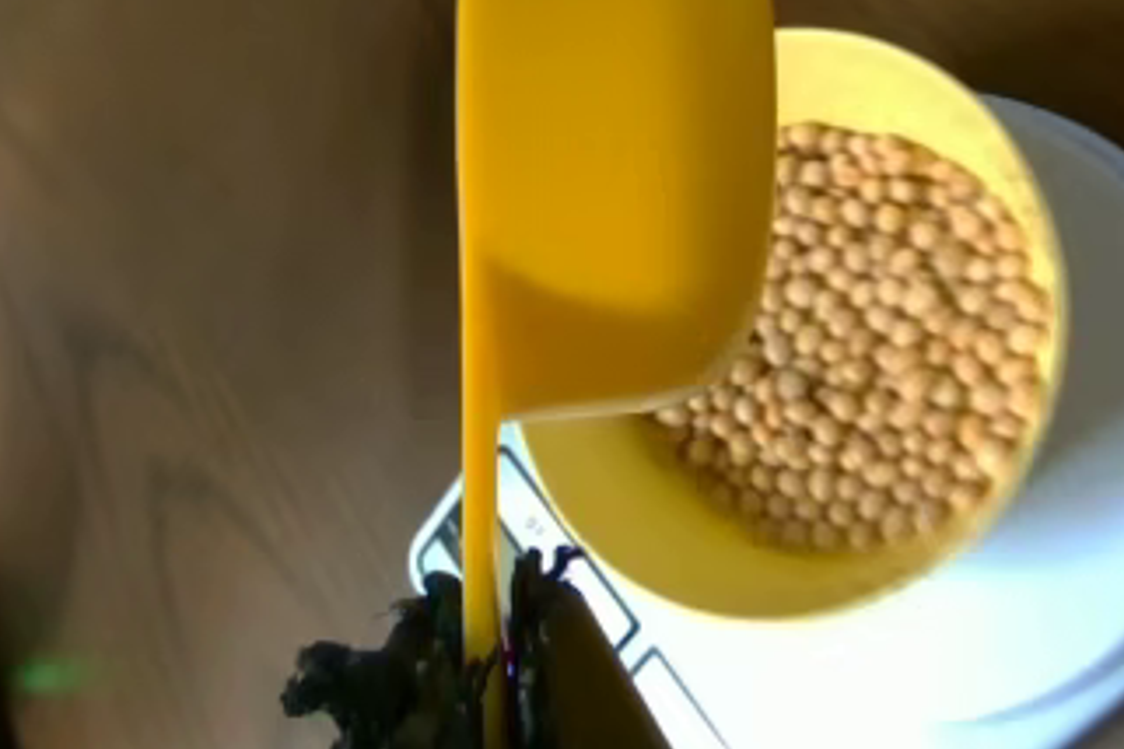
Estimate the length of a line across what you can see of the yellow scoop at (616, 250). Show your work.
True span ≈ 2.8 cm
Edge pixels: (463, 250), (765, 250)
Span in the image = 765 − 463 = 302 px
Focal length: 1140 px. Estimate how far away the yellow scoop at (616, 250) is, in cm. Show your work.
Distance = focal length × true span / span in the image = 1140 × 2.8 / 302 = 10.6 cm
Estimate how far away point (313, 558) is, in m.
0.41
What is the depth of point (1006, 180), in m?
0.21
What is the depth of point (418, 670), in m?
0.09
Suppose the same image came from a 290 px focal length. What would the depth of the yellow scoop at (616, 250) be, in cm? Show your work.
Distance = focal length × true span / span in the image = 290 × 2.8 / 302 = 2.7 cm
